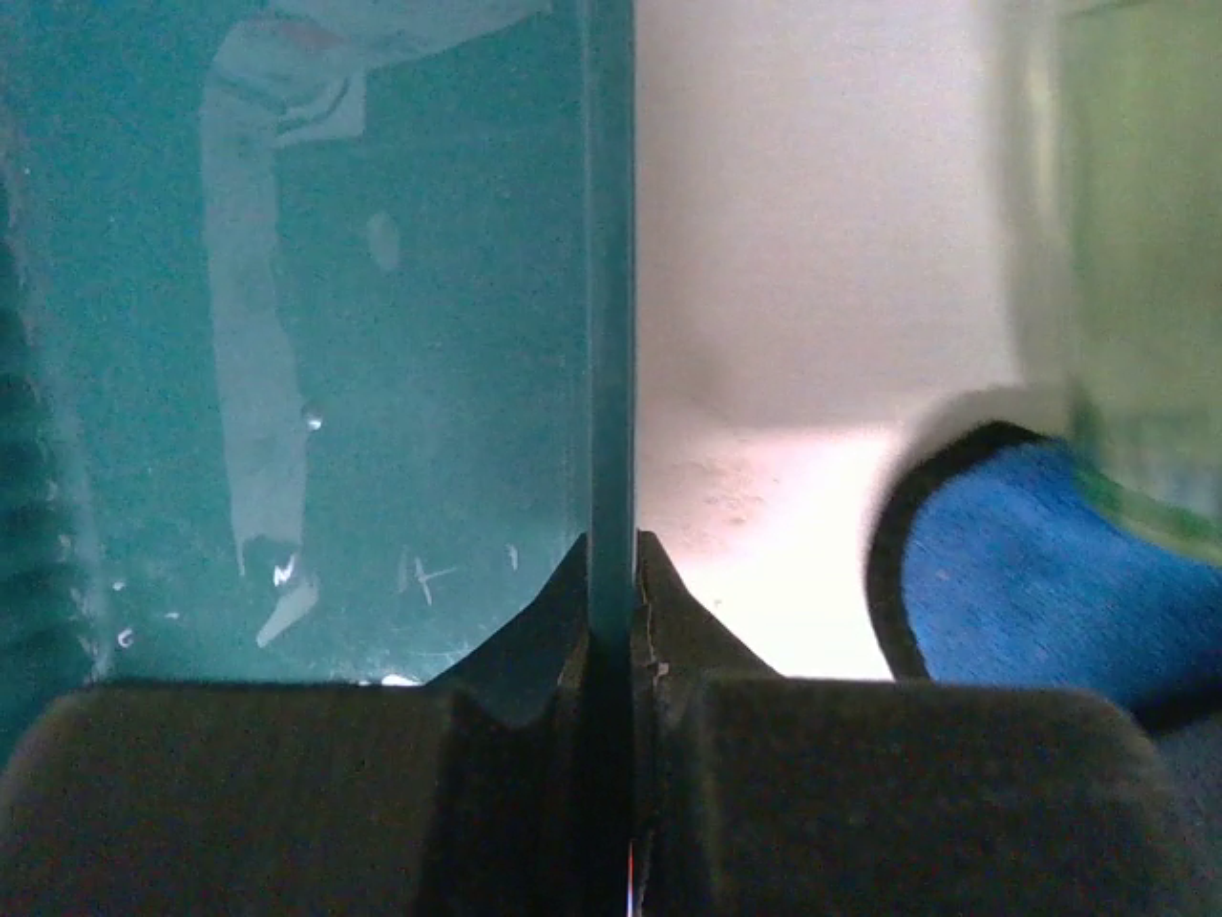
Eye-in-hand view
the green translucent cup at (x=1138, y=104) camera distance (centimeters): 12
